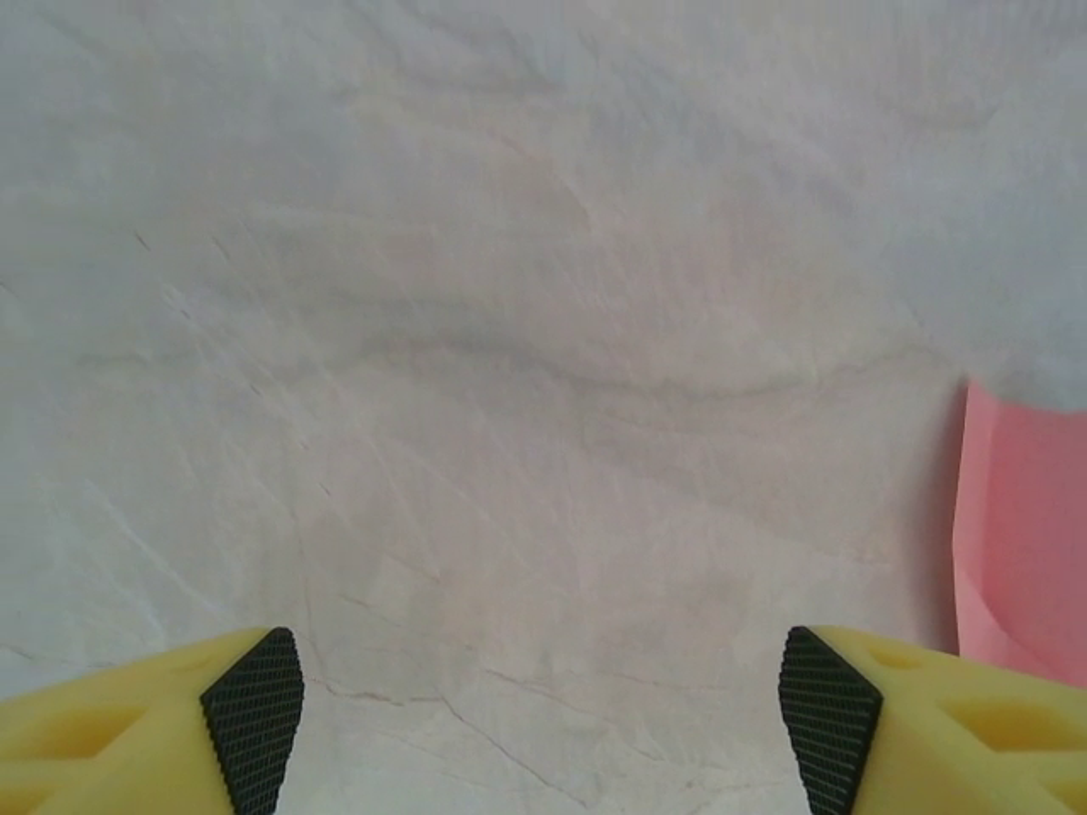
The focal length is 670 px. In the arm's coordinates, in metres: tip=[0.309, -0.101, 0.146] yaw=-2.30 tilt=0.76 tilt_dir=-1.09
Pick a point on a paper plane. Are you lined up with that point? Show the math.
Paper plane: at (1019, 527)
Where the gripper would land if it went straight down: (408, 613)
Error right in the picture ≈ 0.256 m
Error up in the picture ≈ 0.029 m
Picture right, in the arm's axes = (cos(yaw), sin(yaw)) = (cos(-2.30), sin(-2.30)) = (-0.666, -0.746)
Picture up, in the arm's axes = (-sin(yaw), cos(yaw)) = (0.746, -0.666)
Move = error right × picture right + error up × picture up = 0.256 × (-0.666, -0.746) + 0.029 × (0.746, -0.666) = (-0.149, -0.210) m
Goal = tip + move = (0.309, -0.101) + (-0.149, -0.210) = (0.160, -0.311) m
Distance to move = √((-0.149)² + (-0.210)²) = 0.257 m
Lined up (within 0.02 m)? 0.257 ≥ 0.02, so no
